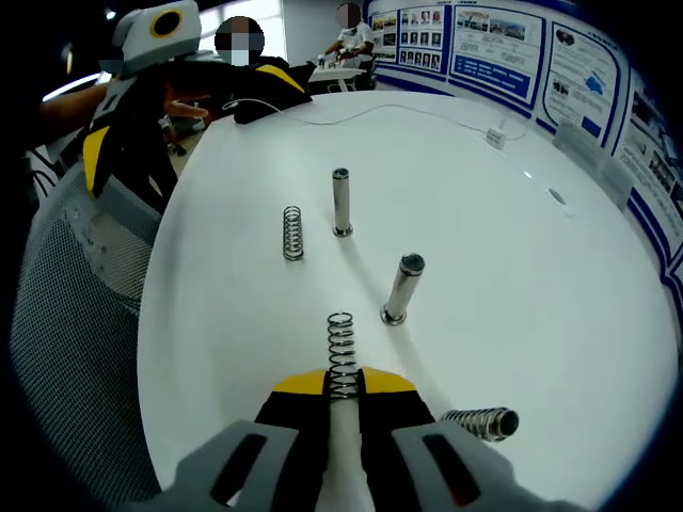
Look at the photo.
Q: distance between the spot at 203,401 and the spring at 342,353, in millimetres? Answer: 100
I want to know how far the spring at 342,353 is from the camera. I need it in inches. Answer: 5.1
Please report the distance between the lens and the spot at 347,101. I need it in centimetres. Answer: 50.3
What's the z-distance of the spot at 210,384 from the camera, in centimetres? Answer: 11.4
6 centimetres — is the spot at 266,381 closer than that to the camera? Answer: nope
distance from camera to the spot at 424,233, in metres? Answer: 0.190
